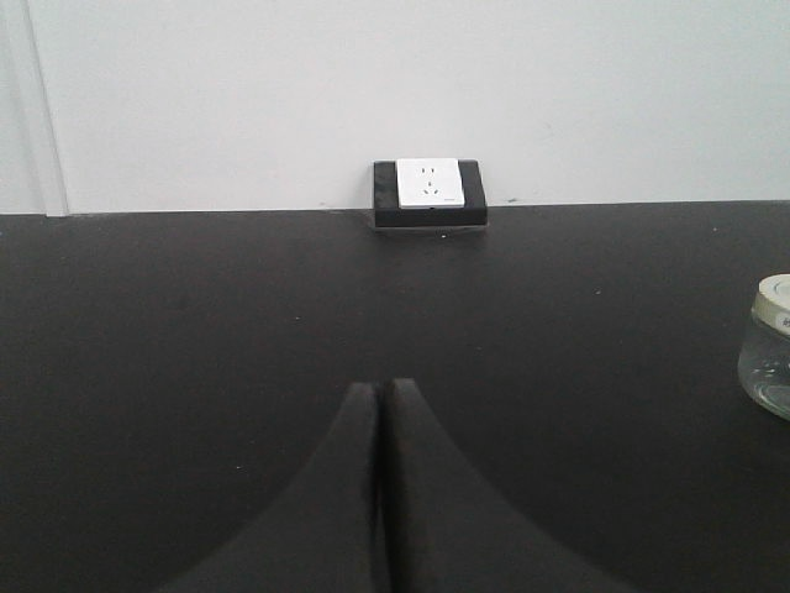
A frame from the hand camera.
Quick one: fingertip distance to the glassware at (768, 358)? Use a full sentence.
The straight-line distance between the gripper tips and the glassware at (768, 358) is 0.377 m.
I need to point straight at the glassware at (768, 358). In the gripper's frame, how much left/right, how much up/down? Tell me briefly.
Go 0.258 m to the right and 0.129 m down.
